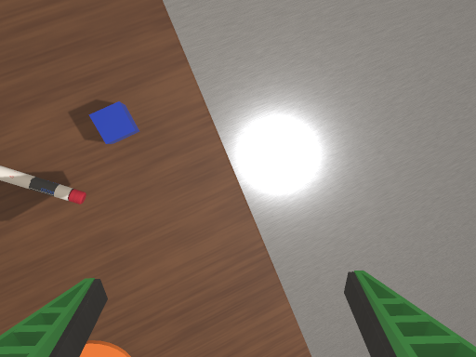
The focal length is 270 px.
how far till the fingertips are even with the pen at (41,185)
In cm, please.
About 11.2 centimeters
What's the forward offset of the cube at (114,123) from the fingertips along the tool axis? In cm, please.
About 12.7 centimeters
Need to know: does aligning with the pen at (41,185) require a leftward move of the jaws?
Yep
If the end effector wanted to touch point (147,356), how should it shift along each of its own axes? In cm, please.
Left by 8.0 centimeters, down by 18.7 centimeters and forward by 7.9 centimeters
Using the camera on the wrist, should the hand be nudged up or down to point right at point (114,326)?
Down
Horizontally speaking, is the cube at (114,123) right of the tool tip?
Nope
